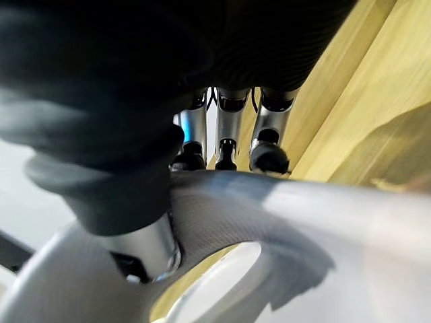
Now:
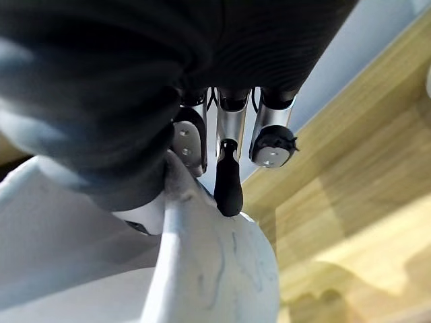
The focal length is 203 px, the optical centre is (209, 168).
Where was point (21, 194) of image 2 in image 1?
out of view
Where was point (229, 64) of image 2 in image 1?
on the gripper
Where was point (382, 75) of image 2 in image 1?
out of view
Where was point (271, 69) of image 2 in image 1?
on the gripper
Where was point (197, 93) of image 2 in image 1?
on the gripper
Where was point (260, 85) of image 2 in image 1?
on the gripper
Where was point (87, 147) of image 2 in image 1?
on the gripper
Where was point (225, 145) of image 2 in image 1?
on the gripper
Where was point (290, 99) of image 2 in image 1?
on the gripper
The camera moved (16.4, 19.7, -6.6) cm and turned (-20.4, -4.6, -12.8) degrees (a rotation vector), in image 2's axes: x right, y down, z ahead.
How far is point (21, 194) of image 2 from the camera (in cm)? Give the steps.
Match in image 1: out of view, so can't triangulate
Estimated depth ~ 8.7 cm
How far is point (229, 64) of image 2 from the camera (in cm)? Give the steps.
Match in image 1: it moves with the camera, so can't triangulate
Estimated depth ~ 6.2 cm
